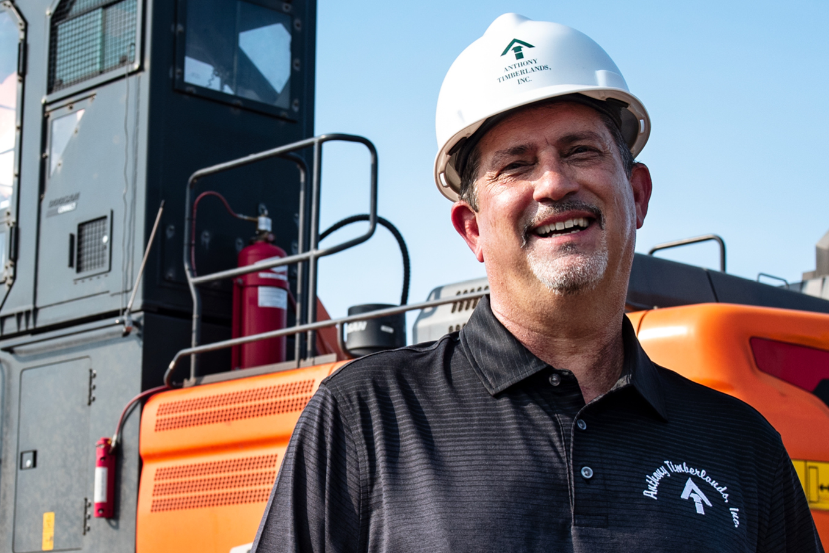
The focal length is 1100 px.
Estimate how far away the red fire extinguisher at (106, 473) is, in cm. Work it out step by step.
Edge pixels: (106, 437), (104, 518)
Physical size ≈ 33.0 cm
Apparent size = √((106 - 104)² + (518 - 437)²) = 81 px
Distance from the camera = focal length · physical size / apparent size = 1100 · 33.0 / 81 = 448.1 cm
